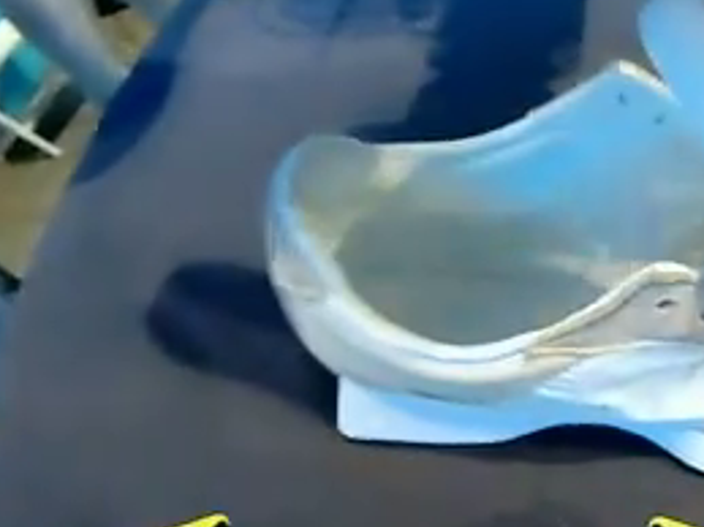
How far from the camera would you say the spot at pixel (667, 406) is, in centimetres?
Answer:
approximately 16.0 cm
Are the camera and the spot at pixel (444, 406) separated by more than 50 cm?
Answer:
nope
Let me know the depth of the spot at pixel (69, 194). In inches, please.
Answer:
approximately 15.8 in
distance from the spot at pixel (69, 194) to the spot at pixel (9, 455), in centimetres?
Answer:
approximately 19.7 cm
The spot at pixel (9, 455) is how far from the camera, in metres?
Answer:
approximately 0.296 m
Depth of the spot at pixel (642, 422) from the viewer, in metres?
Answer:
approximately 0.173 m
